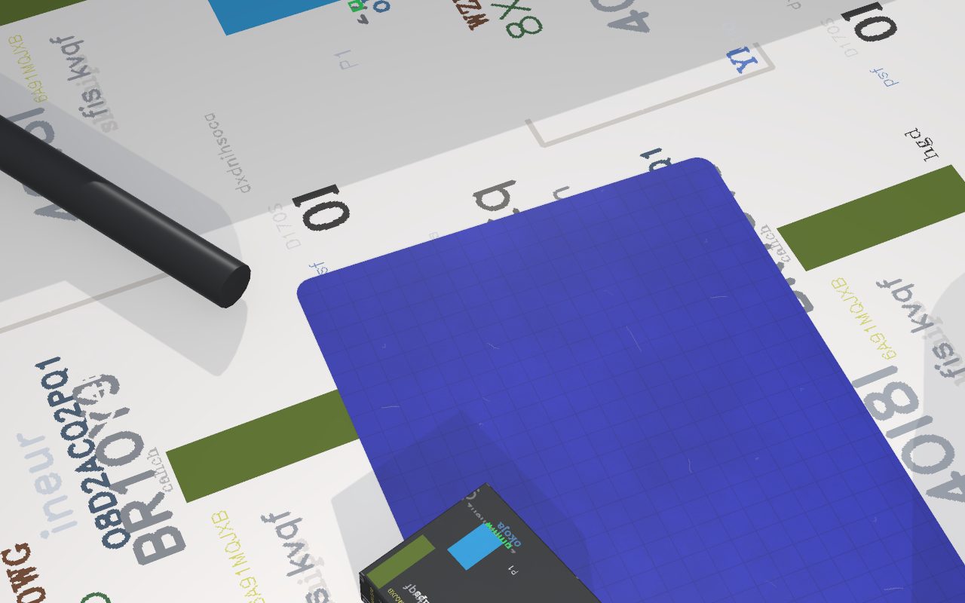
1. Who is nearer to the camera, the point at (372, 564) or the point at (642, 16)? Tell me briefly.
The point at (372, 564) sits closer.
2. What's the depth of the point at (152, 56) in this frame (millimeters)? Tell me briefly.
Around 1065 mm.
3. distance camera the point at (512, 380)
[millimeters] Tell me briefly.
Roughly 940 mm from the viewpoint.
